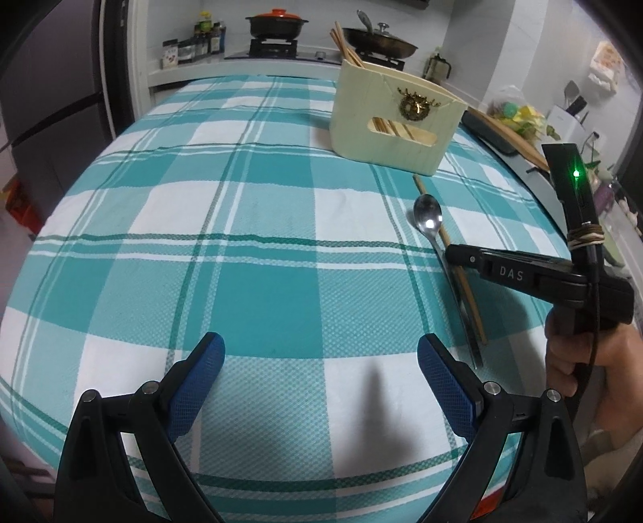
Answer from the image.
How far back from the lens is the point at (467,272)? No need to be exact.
21 centimeters.
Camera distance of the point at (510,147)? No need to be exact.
42 centimeters.
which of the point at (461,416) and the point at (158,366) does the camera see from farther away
The point at (158,366).
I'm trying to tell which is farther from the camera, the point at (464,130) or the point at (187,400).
The point at (464,130).
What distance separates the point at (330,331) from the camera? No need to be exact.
16 centimeters.
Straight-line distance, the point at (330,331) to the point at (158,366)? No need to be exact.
11 centimeters.
